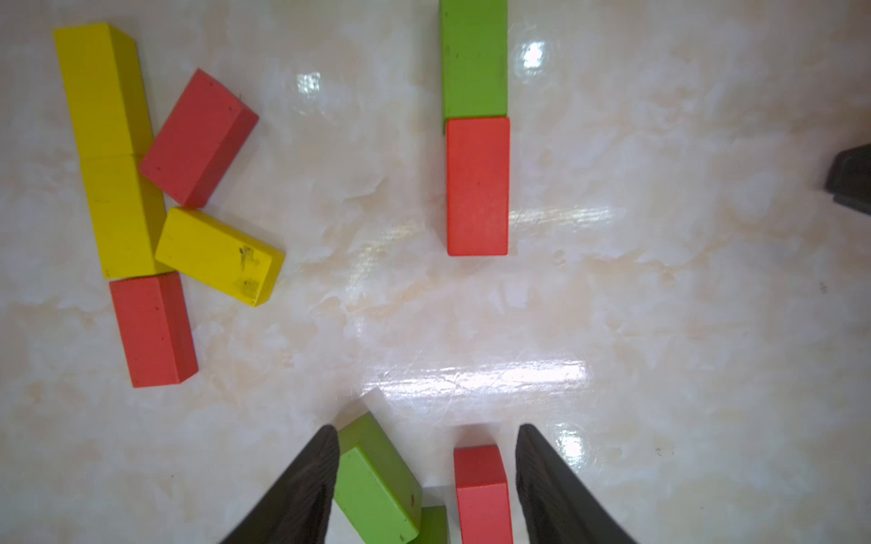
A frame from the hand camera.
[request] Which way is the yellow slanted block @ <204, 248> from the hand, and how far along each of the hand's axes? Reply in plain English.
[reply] It's 12.2 cm left, 2.2 cm up and 8.9 cm forward.
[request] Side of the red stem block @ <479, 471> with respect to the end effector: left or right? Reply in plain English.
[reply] Pretty sure it's right.
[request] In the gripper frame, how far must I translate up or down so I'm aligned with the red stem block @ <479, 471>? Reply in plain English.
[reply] The TCP, moving up or down in the tool frame to center on the red stem block @ <479, 471>, needs to go 8.8 cm down.
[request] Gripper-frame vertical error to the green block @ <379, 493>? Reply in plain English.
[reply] The TCP, moving up or down in the gripper's frame to center on the green block @ <379, 493>, needs to go 9.1 cm down.
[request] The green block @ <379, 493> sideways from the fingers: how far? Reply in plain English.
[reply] I'd say 2.7 cm left.
